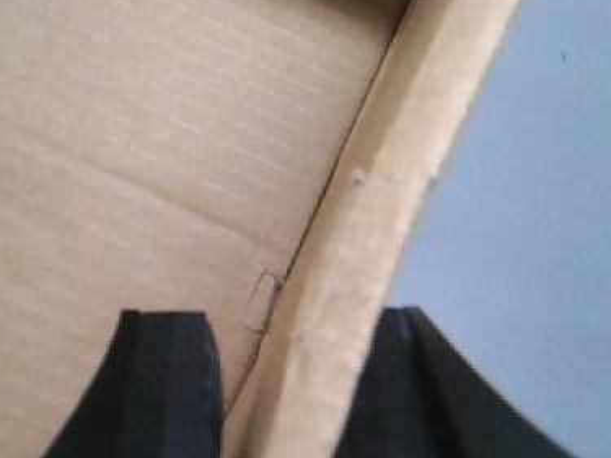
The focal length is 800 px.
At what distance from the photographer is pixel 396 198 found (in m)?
0.099

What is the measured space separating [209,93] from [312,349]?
0.204m

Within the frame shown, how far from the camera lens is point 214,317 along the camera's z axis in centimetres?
26.6

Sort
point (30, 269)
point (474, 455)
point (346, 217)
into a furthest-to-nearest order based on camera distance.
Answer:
point (30, 269)
point (346, 217)
point (474, 455)

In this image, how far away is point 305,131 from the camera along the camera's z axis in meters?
0.285

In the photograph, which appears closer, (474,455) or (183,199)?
(474,455)

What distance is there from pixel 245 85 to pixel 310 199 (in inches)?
1.90

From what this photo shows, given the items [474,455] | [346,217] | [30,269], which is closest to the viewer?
[474,455]

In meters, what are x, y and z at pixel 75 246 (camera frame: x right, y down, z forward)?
(-0.078, 0.006, 0.274)

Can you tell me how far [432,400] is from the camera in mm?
91

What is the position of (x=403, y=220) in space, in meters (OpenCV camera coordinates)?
(0.012, -0.001, 0.098)

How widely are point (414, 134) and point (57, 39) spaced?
0.215 m

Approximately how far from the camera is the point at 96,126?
0.919ft

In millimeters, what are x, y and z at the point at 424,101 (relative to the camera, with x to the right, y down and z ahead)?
(15, -16, 102)

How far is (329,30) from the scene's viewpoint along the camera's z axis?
291mm

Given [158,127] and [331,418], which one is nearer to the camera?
[331,418]

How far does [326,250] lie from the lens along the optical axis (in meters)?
0.099

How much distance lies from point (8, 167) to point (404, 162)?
0.209 meters

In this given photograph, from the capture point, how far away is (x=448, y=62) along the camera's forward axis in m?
0.103

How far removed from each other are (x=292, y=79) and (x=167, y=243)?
0.074 meters

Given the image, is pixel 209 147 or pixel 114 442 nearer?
pixel 114 442

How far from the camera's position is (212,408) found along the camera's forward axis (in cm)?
9.2
